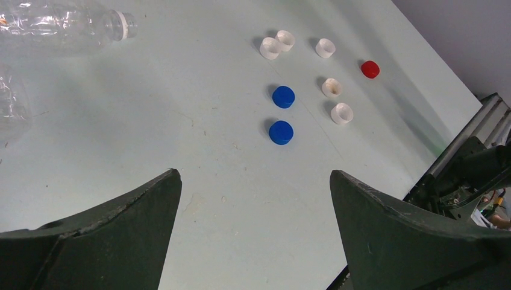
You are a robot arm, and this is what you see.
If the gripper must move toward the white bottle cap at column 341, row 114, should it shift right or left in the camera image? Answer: right
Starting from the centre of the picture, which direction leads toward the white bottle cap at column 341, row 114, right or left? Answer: right
